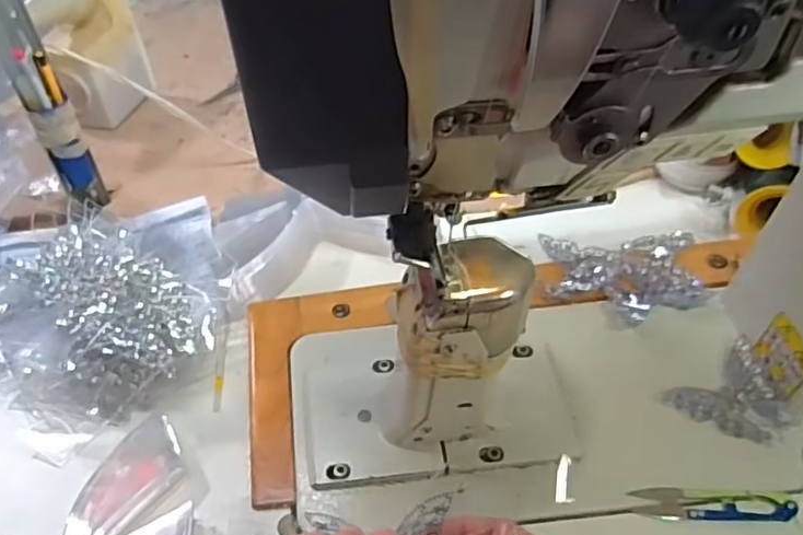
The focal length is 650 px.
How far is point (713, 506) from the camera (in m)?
0.44
